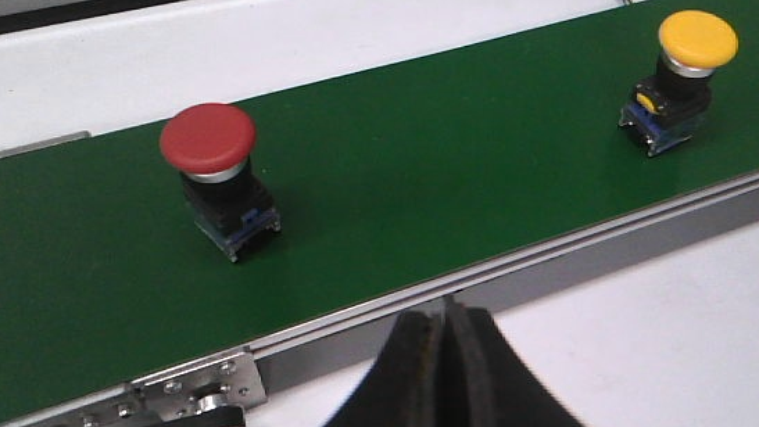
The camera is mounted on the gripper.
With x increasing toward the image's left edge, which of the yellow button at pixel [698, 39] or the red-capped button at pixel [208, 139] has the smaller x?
The yellow button
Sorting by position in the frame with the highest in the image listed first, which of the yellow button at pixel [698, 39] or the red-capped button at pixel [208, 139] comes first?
The yellow button
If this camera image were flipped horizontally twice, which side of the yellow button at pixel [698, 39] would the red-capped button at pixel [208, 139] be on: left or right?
Left
